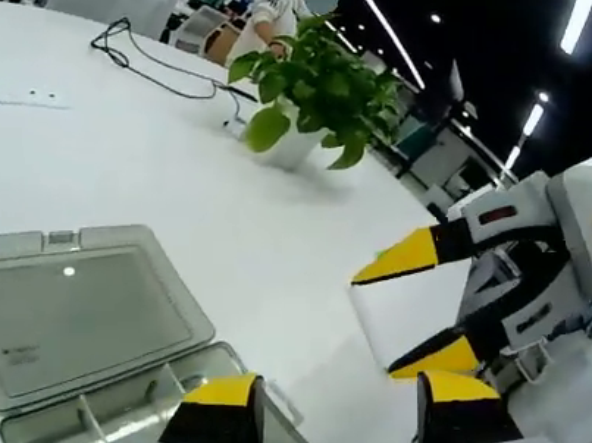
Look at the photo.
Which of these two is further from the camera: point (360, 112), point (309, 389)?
point (360, 112)
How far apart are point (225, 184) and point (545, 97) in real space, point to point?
about 448.6 cm
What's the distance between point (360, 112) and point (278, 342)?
about 43.8 cm
